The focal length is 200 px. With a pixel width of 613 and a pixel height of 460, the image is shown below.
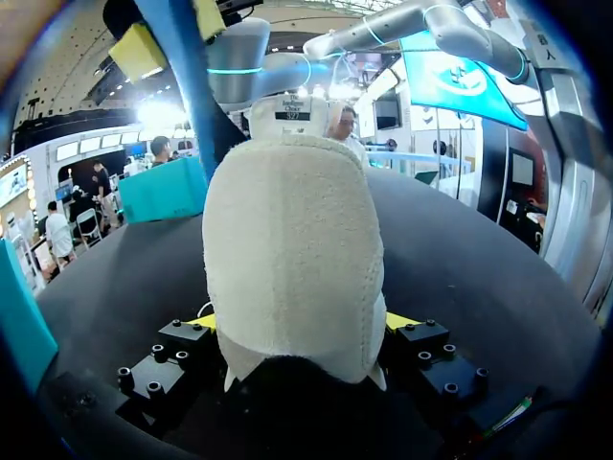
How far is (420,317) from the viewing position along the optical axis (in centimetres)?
13.1

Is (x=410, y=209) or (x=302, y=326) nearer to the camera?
(x=302, y=326)

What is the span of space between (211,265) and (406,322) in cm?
9.0

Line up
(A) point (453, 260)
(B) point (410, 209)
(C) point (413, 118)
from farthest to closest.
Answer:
(C) point (413, 118) → (B) point (410, 209) → (A) point (453, 260)

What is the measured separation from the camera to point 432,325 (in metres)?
0.071

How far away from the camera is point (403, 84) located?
362.2 centimetres

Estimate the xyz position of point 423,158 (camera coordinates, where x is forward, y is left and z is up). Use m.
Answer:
(1.751, -1.247, 0.798)

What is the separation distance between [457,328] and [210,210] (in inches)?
6.95

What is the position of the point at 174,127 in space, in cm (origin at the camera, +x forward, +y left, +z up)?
(465.9, 400.2, 329.4)

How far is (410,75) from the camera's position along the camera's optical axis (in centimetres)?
87.1

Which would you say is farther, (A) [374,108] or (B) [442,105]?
(A) [374,108]

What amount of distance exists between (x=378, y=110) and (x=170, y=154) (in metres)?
5.060

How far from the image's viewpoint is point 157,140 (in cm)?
142.0

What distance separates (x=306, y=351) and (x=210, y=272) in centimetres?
4.0

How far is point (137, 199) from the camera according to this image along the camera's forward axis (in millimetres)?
412

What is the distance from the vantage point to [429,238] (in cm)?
24.7

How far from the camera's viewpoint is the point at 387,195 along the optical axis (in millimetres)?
453

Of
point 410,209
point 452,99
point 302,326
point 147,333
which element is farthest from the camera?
point 452,99

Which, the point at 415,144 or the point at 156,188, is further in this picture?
the point at 415,144

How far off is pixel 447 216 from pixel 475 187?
5.554ft

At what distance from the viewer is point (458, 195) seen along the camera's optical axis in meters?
1.418

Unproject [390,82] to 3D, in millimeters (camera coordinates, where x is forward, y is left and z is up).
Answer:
(3899, -2272, 4032)

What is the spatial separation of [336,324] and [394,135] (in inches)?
219.34
